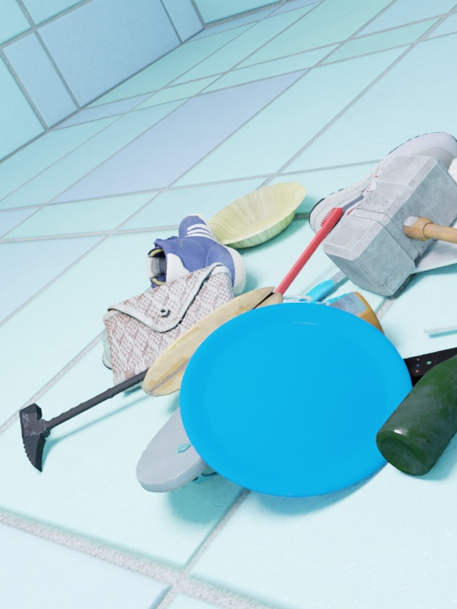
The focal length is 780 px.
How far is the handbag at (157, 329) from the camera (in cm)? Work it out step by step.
Edge pixels: (103, 350), (232, 288)
True size parallel to the image plane ≈ 18.5 cm
Size in pixels = √((232 − 103)² + (350 − 288)²) = 143 px
Distance = focal length × true size ÷ size in pixels = 780 × 18.5 ÷ 143 = 100.9 cm
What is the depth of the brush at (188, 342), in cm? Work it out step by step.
Edge pixels: (144, 393), (268, 287)
True size parallel to the image plane ≈ 19.1 cm
Size in pixels = √((268 − 144)² + (393 − 287)²) = 163 px
Distance = focal length × true size ÷ size in pixels = 780 × 19.1 ÷ 163 = 91.4 cm
